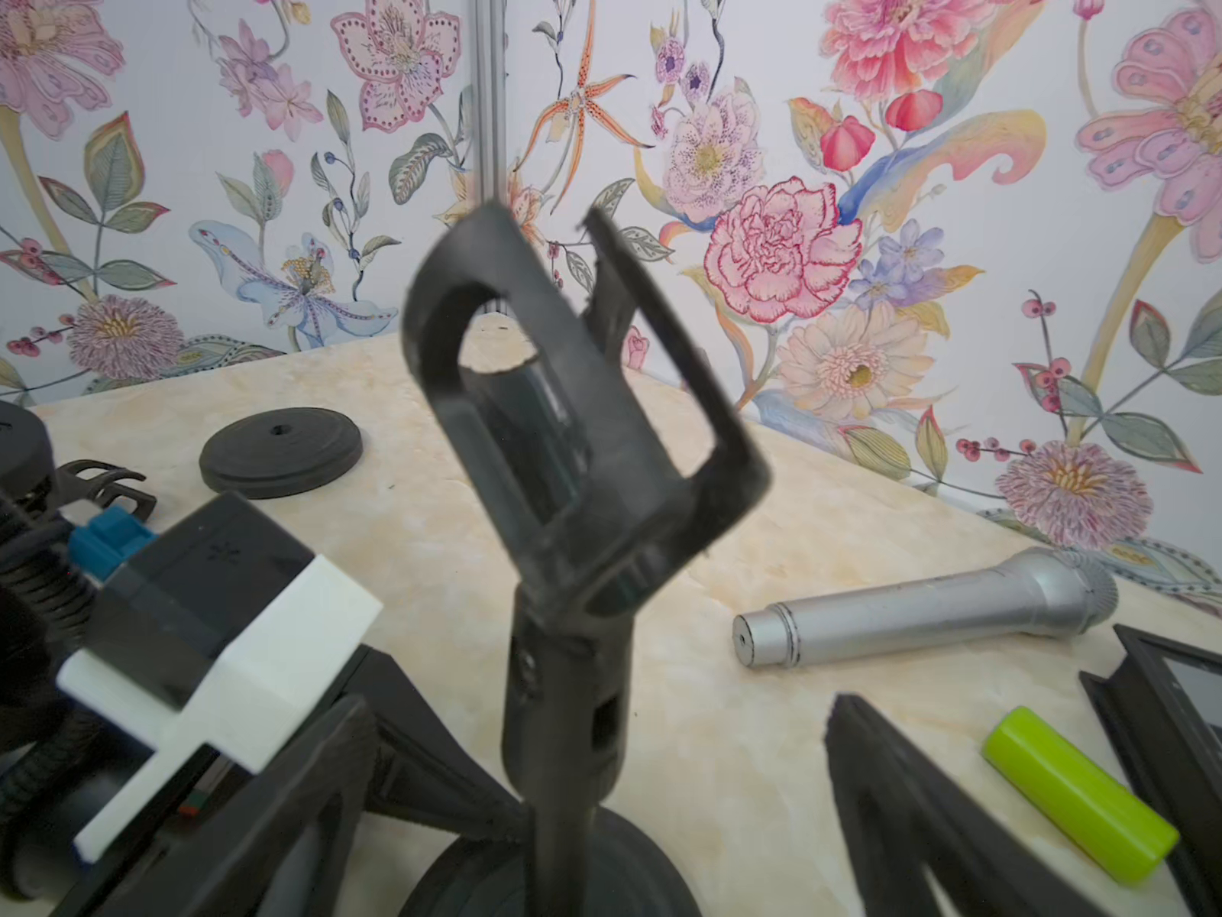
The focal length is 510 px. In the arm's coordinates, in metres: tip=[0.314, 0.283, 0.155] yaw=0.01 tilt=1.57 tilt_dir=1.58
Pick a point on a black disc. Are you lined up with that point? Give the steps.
Black disc: pixel (278, 453)
Where the gripper would land if lowered vertically: (602, 746)
Error right in the image ≈ -0.240 m
Error up in the image ≈ 0.281 m
Image right, in the arm's axes = (cos(yaw), sin(yaw)) = (cos(0.01), sin(0.01)) = (1.000, 0.010)
Image up, in the arm's axes = (-sin(yaw), cos(yaw)) = (-0.010, 1.000)
Move = error right · image right + error up · image up = -0.240 · (1.000, 0.010) + 0.281 · (-0.010, 1.000) = (-0.243, 0.279) m
Target = tip + move = (0.314, 0.283) + (-0.243, 0.279) = (0.071, 0.562) m
Length of the move = √((-0.243)² + 0.279²) = 0.370 m
Lined up (within 0.02 m)? 0.370 ≥ 0.02, so no
